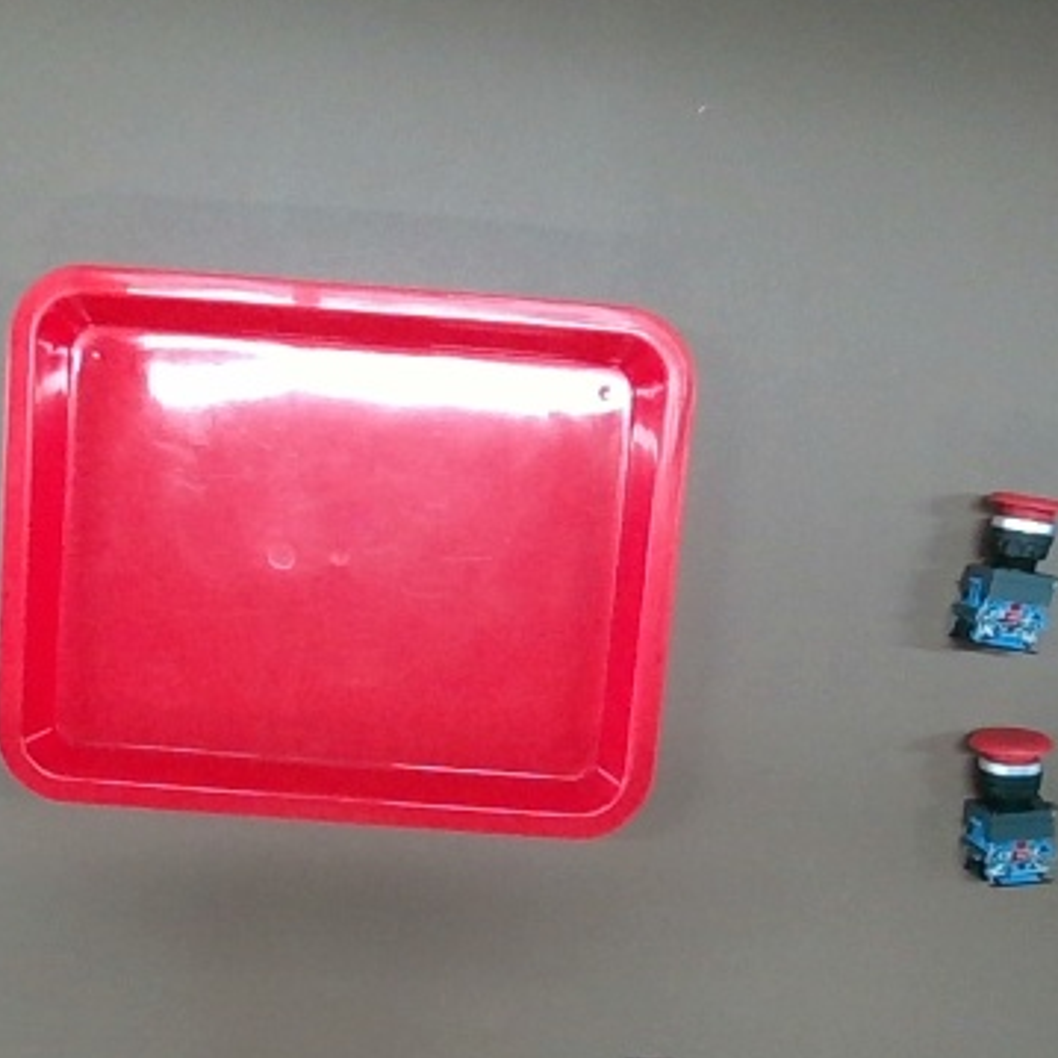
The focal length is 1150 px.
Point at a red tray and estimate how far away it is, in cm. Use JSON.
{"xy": [340, 537], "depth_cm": 59.0}
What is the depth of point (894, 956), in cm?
61.8
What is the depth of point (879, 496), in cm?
58.9
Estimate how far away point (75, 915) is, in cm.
61.4
